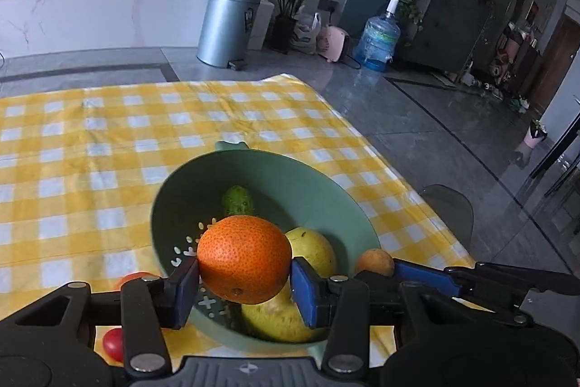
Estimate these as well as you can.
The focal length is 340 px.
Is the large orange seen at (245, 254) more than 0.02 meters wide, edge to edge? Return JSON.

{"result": true}

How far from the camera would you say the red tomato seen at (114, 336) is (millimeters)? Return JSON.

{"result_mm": 218}

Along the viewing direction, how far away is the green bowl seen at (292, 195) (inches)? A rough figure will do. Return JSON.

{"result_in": 14}

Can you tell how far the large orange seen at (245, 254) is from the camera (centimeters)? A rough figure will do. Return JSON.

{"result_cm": 14}

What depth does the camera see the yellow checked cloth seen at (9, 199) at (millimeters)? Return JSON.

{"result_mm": 297}

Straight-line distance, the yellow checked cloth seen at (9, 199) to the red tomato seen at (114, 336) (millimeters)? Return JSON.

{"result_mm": 201}

